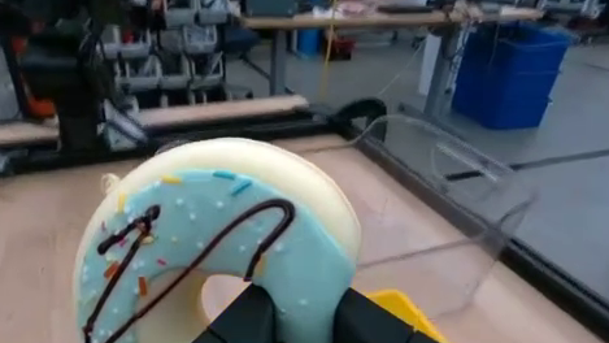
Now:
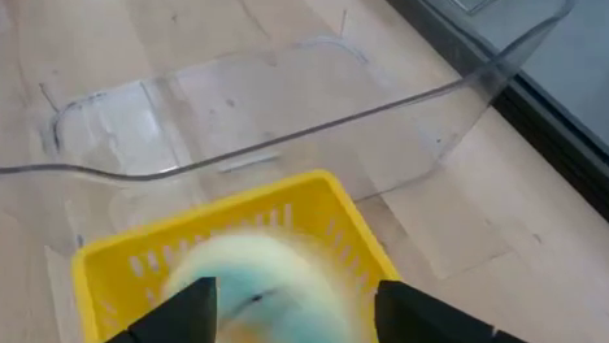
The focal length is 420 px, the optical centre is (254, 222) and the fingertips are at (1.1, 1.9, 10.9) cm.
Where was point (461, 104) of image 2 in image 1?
[475, 258]
